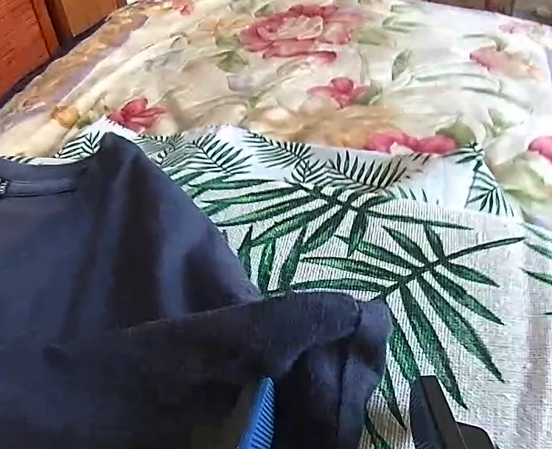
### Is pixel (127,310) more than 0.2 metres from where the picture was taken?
No.

